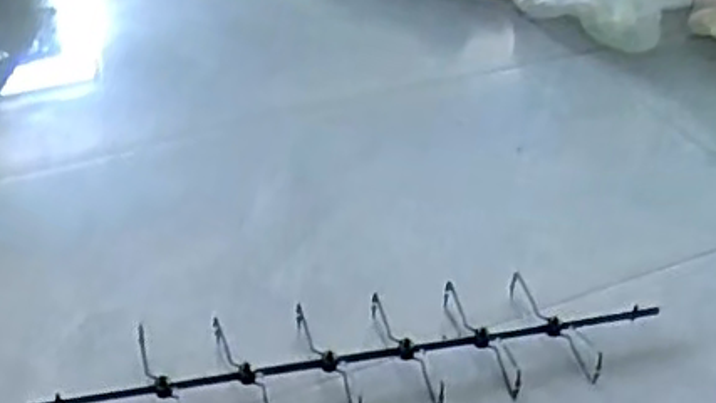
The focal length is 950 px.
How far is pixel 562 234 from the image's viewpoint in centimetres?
142.4

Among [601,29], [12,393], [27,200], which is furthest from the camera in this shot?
[601,29]

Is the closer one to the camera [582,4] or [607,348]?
[607,348]

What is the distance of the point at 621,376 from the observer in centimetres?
102.2

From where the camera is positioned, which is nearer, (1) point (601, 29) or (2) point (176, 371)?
(2) point (176, 371)

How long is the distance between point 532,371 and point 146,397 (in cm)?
40.7

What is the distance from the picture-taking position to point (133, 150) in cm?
131.3

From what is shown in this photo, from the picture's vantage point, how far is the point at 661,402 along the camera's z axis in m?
1.007

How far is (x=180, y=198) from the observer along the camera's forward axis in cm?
130.4

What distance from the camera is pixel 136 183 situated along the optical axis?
1.292m

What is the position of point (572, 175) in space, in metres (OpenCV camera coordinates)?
(0.327, -0.040, 1.434)

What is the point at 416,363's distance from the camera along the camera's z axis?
1020mm

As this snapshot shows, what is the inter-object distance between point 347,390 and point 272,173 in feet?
1.356

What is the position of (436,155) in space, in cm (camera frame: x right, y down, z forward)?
(11.3, -6.6, 134.3)

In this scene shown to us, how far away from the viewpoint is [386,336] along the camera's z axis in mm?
1075

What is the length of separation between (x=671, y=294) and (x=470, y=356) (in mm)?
281

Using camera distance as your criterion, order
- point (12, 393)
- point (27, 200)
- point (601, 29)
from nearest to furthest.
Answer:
point (12, 393)
point (27, 200)
point (601, 29)

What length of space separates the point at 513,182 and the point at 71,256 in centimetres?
62.6

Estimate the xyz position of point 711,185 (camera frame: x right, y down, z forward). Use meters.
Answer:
(0.559, -0.025, 1.481)

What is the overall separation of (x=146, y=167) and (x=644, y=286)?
0.672 metres

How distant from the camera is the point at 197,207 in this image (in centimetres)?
130.0

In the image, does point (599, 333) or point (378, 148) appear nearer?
point (599, 333)

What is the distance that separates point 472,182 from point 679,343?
0.407m
